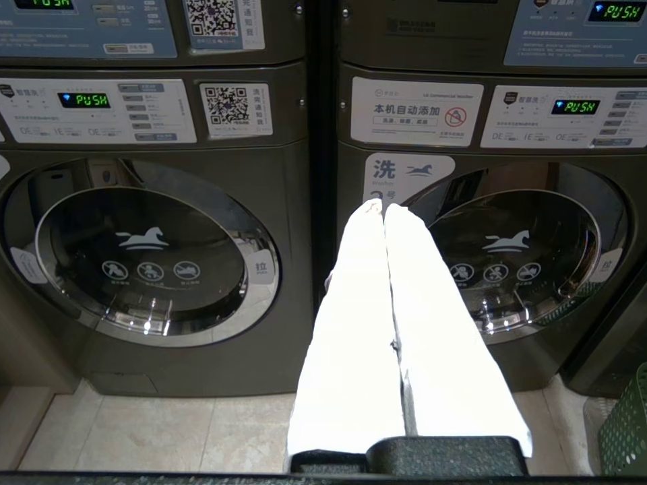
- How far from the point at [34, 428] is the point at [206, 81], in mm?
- 1152 mm
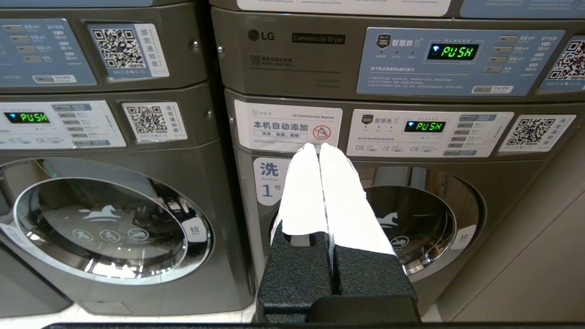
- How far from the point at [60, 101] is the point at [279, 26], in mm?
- 403 mm
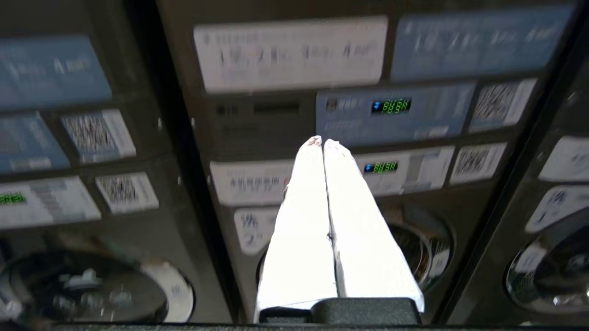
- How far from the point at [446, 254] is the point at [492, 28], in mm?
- 594 mm
